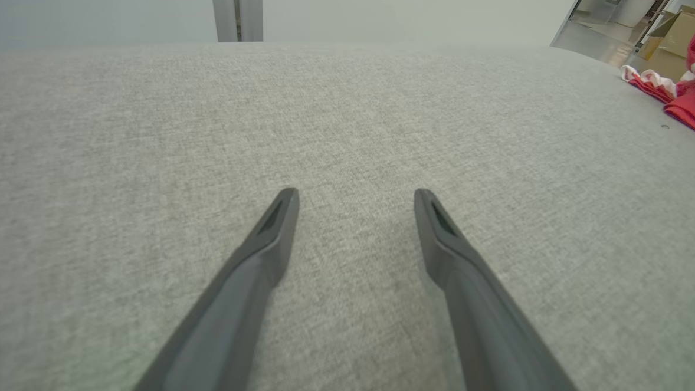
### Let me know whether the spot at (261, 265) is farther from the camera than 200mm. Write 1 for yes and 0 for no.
0

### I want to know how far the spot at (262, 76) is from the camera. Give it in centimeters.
The depth is 18.0cm.

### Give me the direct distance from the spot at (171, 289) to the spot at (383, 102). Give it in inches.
That's roughly 5.8in.

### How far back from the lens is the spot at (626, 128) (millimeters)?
210mm, roughly.

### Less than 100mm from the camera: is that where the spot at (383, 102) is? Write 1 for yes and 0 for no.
0

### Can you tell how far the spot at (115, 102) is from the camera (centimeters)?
Estimated at 13.5cm.

